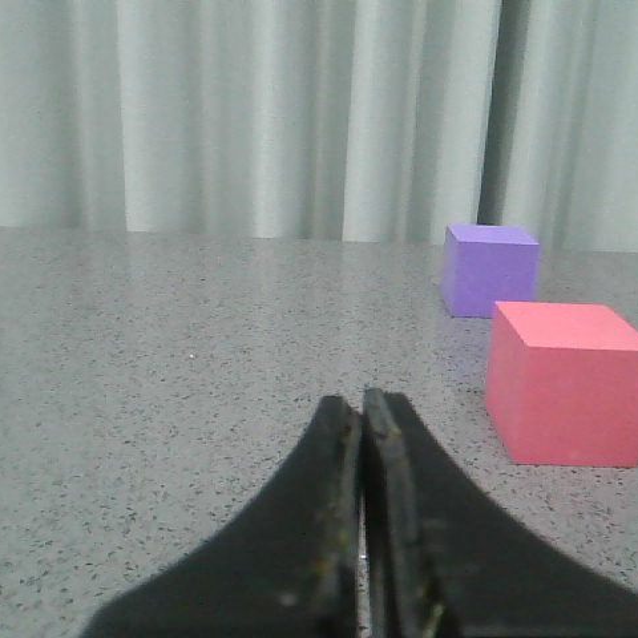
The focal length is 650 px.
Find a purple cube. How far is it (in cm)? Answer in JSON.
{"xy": [489, 259], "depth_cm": 47.9}
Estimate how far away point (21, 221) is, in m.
0.673
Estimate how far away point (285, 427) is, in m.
0.329
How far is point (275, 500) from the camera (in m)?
0.078
